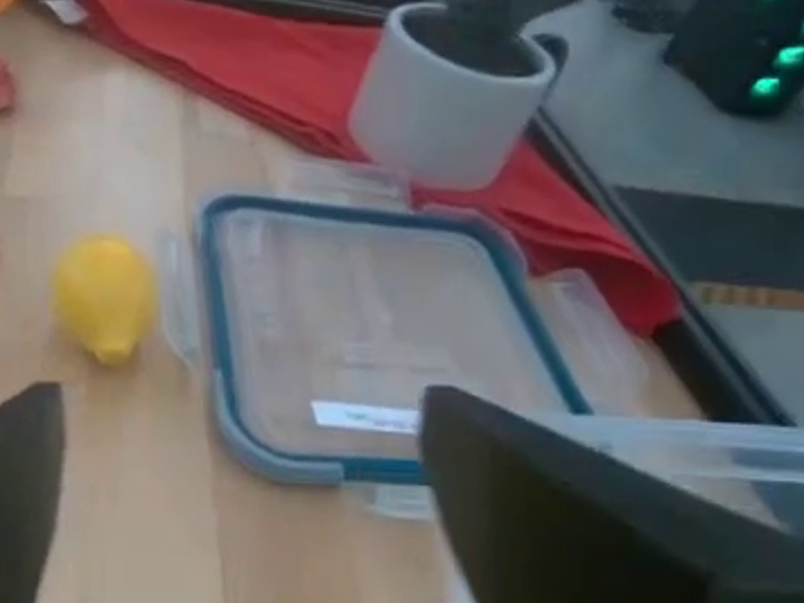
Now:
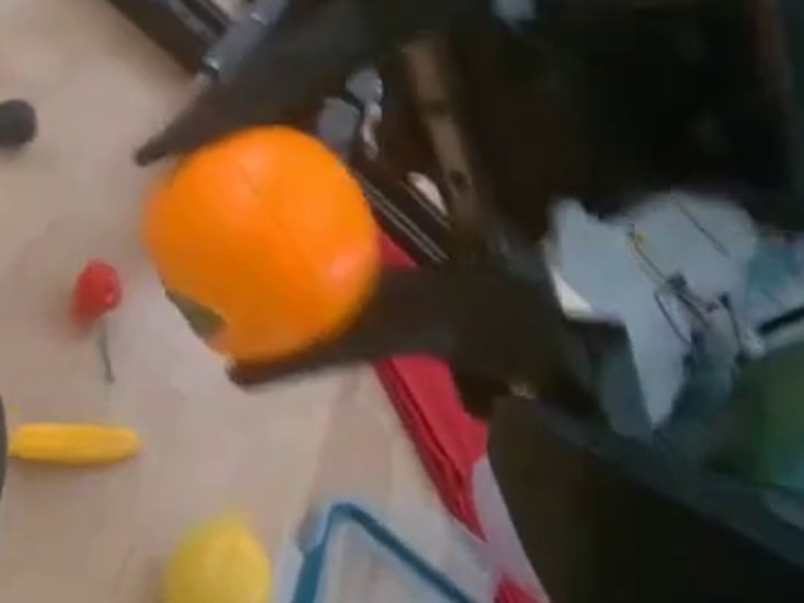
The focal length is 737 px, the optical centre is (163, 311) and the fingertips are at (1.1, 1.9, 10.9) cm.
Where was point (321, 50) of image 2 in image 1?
out of view
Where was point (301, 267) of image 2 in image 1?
out of view
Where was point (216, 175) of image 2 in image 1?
out of view
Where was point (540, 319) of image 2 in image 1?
out of view
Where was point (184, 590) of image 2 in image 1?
[67, 302]
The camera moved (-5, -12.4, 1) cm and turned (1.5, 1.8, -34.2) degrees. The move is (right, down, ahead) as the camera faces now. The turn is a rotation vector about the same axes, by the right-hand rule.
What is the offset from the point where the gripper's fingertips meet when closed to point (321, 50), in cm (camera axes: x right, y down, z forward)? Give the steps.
In image 1: out of view, so can't triangulate
Depth ≈ 16.5 cm
Right of the camera = (x - centre x) × depth / focal length = (321 - 163) × 16.5 / 737 = 3.5 cm
Down from the camera = (y - centre y) × depth / focal length = (50 - 311) × 16.5 / 737 = -5.8 cm
Offset = (right, down, depth) - fingertips = (3.5, -5.8, 16.5) - (1.1, 1.9, 10.9) = (2.4, -7.7, 5.6) cm
Would the fingertips close on that exact spot? no
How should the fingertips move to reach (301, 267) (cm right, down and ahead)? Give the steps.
In image 1: out of view, so can't triangulate
Depth ≈ 15.3 cm
Right of the camera = (x - centre x) × depth / focal length = (301 - 163) × 15.3 / 737 = 2.9 cm
Down from the camera = (y - centre y) × depth / focal length = (267 - 311) × 15.3 / 737 = -0.9 cm
Offset = (right, down, depth) - fingertips = (2.9, -0.9, 15.3) - (1.1, 1.9, 10.9) = (1.8, -2.8, 4.4) cm
Would the fingertips close on that exact spot? no
